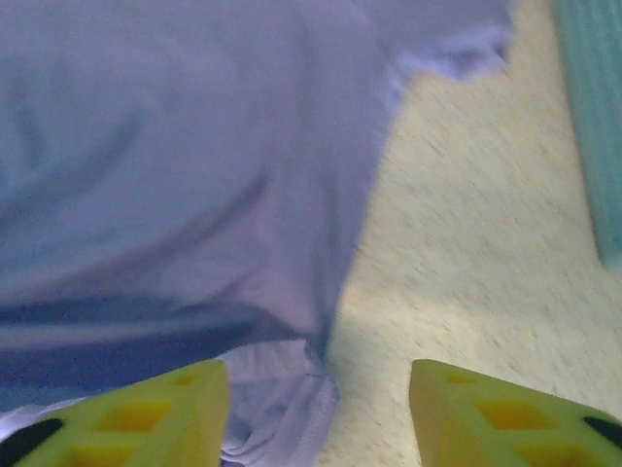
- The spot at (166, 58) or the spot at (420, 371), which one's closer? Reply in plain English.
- It looks like the spot at (420, 371) is nearer.
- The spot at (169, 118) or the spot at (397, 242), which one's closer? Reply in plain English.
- It looks like the spot at (397, 242) is nearer.
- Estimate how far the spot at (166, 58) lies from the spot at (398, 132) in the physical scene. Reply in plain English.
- Best guess: 9.3in.
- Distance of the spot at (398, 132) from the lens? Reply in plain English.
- It's about 12.7in away.
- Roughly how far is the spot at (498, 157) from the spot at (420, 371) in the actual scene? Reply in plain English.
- Approximately 10.8in.
